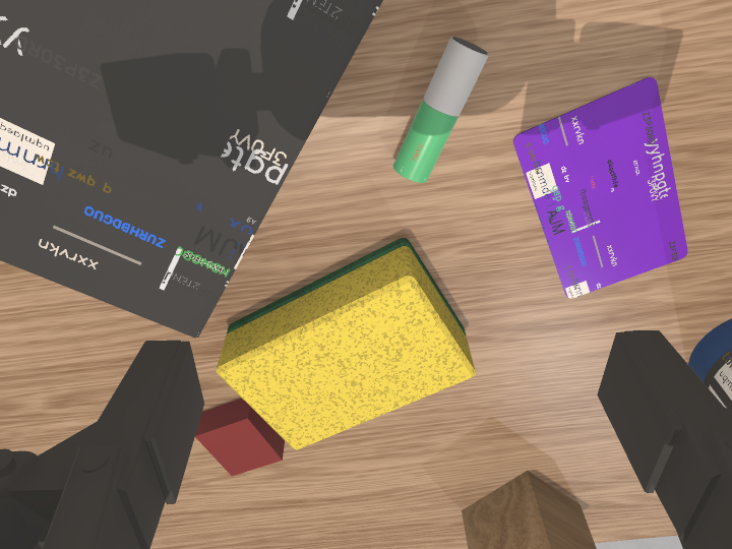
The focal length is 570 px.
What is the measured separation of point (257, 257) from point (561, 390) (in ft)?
0.558

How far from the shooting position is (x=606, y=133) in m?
0.216

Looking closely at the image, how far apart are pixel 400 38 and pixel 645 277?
0.499 feet

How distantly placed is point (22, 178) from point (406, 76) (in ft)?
0.463

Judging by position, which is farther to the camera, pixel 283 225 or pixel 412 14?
pixel 283 225

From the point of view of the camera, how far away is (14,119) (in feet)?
0.621

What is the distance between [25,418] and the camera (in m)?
0.298

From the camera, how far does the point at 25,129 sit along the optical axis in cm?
19.1

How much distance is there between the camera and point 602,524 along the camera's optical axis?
36.1cm

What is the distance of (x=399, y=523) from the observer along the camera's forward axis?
1.169 feet

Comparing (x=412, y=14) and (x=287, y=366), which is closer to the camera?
(x=412, y=14)

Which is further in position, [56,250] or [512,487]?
[512,487]

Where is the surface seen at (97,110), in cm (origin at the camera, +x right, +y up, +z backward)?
(-8.9, 5.5, -18.8)

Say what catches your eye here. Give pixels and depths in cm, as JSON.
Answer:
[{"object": "cube", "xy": [526, 519], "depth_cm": 31.1}, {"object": "card", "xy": [605, 188], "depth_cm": 22.9}, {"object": "sponge", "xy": [347, 348], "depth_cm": 23.2}, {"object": "battery", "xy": [440, 109], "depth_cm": 19.6}, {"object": "block", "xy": [239, 437], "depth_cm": 28.5}]

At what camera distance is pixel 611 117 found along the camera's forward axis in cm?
21.2

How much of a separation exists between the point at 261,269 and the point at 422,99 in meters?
0.100

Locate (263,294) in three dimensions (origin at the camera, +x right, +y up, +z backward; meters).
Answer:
(-0.046, -0.009, -0.256)

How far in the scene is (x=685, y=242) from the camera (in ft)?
0.799
